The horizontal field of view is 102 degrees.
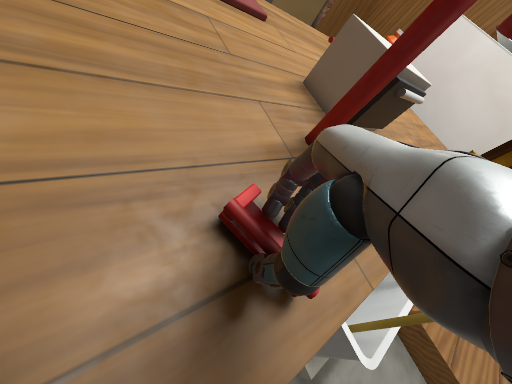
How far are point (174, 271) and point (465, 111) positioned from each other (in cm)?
169.2

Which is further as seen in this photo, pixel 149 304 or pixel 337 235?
pixel 149 304

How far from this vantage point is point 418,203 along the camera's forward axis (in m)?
0.066

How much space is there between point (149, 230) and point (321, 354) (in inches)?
37.10

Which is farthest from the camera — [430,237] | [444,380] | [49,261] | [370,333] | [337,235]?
[444,380]

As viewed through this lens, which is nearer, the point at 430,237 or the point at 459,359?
the point at 430,237

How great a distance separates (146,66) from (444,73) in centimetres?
165.2

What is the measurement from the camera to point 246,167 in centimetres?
27.0

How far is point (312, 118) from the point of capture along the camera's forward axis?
1.482ft

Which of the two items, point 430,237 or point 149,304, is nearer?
point 430,237

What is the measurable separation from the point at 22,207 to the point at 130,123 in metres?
0.116

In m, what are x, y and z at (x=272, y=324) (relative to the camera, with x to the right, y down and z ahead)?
(0.015, 0.117, 0.183)

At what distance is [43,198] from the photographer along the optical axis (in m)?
0.150

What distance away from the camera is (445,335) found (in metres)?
1.255

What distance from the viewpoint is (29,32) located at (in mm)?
215

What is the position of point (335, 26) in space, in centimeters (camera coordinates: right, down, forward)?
(117.3, -244.1, 306.5)

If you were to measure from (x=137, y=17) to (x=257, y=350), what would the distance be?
1.532ft

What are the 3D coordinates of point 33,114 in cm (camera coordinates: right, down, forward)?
(-18.8, -6.5, 17.6)

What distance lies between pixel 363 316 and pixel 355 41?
1.108m

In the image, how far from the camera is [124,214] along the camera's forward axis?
170 millimetres

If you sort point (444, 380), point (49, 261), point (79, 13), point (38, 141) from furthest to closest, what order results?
point (444, 380)
point (79, 13)
point (38, 141)
point (49, 261)

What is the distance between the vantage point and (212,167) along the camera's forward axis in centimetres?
24.2

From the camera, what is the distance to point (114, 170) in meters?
0.185
